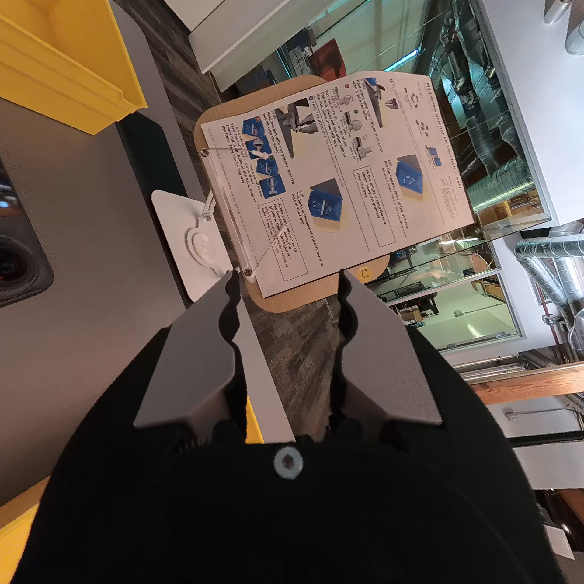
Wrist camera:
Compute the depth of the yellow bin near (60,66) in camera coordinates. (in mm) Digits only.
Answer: 260
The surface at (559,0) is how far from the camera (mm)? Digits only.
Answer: 1692
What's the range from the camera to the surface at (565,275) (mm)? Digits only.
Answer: 2505
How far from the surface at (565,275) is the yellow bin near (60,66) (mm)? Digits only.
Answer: 3780
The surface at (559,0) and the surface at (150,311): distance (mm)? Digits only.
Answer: 3189
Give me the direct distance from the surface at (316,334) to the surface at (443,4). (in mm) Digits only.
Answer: 4736
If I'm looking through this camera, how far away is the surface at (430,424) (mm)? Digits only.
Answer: 61
